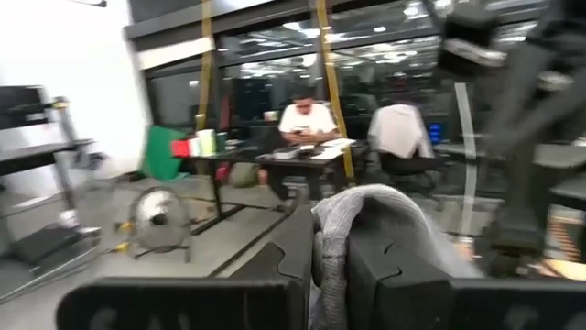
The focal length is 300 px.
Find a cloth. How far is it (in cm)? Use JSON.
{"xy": [397, 132], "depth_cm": 324.8}
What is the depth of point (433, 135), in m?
3.368
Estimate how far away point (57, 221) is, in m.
3.123
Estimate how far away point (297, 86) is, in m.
3.670
